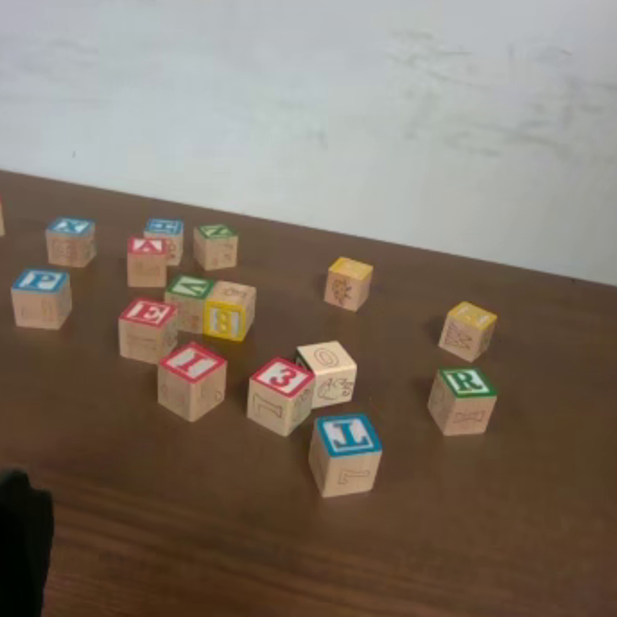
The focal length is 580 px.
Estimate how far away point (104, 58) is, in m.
0.582
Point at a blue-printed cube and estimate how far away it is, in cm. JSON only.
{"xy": [347, 454], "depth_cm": 30.2}
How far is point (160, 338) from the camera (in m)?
0.385
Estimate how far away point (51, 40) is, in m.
0.581
